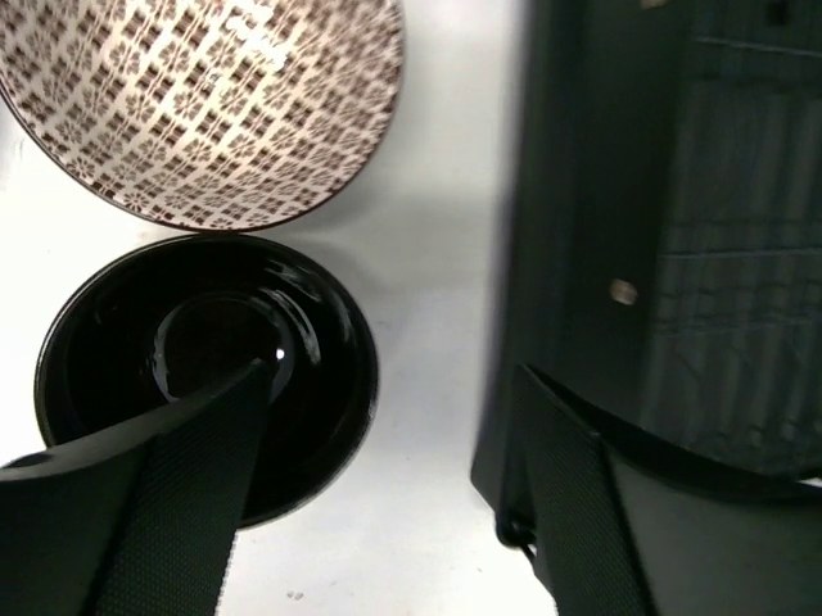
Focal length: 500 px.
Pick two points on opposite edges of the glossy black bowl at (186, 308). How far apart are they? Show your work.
Real size ≈ 11.0 cm
Opposite edges: (67, 304), (366, 428)
Apparent size = sqrt((366 - 67)^2 + (428 - 304)^2) = 324 px
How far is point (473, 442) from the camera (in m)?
0.288
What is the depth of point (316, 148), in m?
0.191
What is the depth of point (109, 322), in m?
0.174
